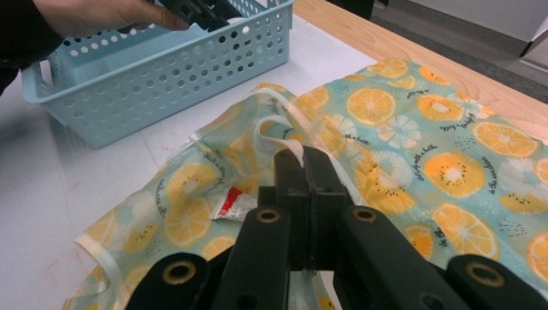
Please report the distance between the lens and the point at 296,163.

10.5 centimeters

Please report the distance between the lens and the point at 40,239.

25.6 centimeters

Please report the distance between the lens and the point at 283,62.

37.7 centimeters

Please report the distance between the lens and the point at 533,88.

118.7 centimeters

Please report the distance between the lens and the point at 49,51.

30.1 centimeters

Please report the distance between the lens and the point at 67,249.

24.7 centimeters

What is the distance between the camera and the point at 287,53?

37.0 centimeters

